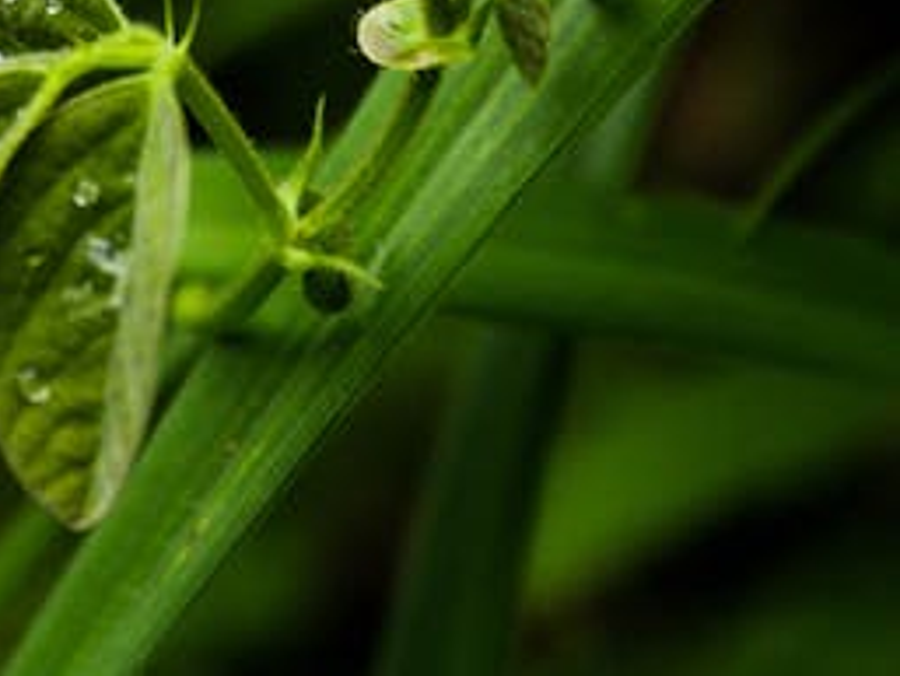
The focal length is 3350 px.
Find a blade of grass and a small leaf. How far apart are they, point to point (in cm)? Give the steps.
Blade of grass: pixel (411, 229), depth ≈ 18.2 cm
Small leaf: pixel (82, 292), depth ≈ 16.2 cm
Difference in the image plane ≈ 1.8 cm
Depth difference = 18.2 - 16.2 = 2.0 cm
Straight-line distance = sqrt(difference in the image plane^2 + depth difference^2) = sqrt(1.8^2 + 2.0^2) = 2.7 cm
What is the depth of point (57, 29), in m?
0.166
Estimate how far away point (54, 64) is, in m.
0.165
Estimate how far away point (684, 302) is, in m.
0.210
